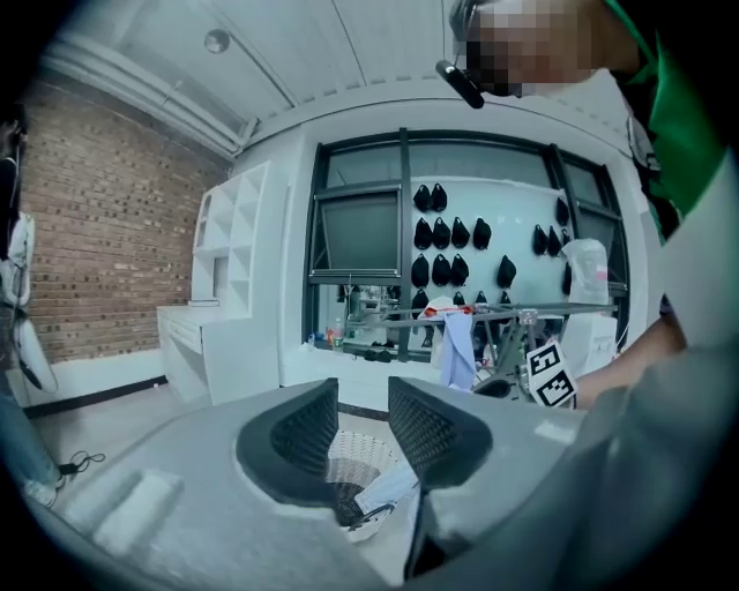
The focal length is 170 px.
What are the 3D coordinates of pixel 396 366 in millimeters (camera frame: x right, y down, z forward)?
(247, 611, 1312)

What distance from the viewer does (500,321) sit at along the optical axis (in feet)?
4.099

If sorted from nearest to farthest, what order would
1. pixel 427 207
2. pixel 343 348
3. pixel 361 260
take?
1. pixel 427 207
2. pixel 343 348
3. pixel 361 260

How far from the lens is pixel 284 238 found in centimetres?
133.9

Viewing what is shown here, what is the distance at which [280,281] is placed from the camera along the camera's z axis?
4.315 feet

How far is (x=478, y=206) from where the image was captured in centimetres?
130.1

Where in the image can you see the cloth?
(389, 487)

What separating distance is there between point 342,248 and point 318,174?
33.79 inches

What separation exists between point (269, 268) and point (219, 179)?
161.7cm

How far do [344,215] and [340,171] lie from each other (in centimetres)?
59.9

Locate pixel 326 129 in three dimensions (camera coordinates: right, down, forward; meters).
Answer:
(-0.414, -1.691, 1.421)

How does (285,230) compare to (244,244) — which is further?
(285,230)

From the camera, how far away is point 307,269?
159.4cm

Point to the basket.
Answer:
[342,453]

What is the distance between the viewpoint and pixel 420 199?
1.359 meters

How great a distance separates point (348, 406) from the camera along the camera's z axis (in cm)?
116.9

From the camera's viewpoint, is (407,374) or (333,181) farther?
(333,181)

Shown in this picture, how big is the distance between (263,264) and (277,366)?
0.822m

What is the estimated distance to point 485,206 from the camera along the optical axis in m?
1.284
